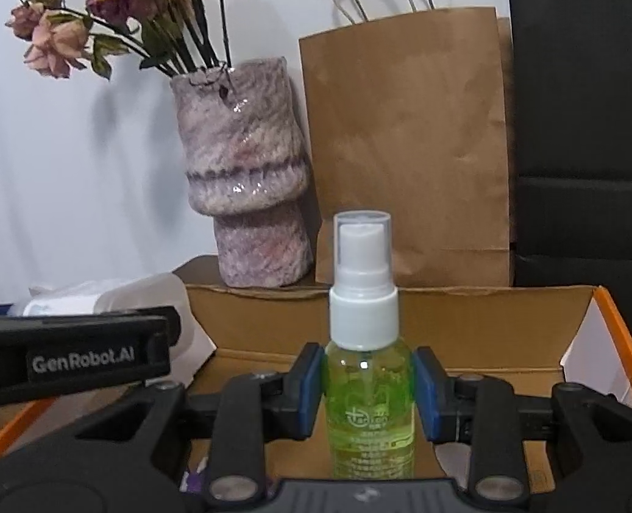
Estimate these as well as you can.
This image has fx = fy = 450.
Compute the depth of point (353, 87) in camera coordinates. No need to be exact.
41 cm.
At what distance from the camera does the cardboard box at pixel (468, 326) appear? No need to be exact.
30 cm.
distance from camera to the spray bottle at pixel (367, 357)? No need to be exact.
13 cm.
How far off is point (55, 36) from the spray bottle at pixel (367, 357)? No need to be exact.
44 cm.
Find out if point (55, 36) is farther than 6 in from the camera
Yes.
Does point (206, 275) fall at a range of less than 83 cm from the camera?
Yes.
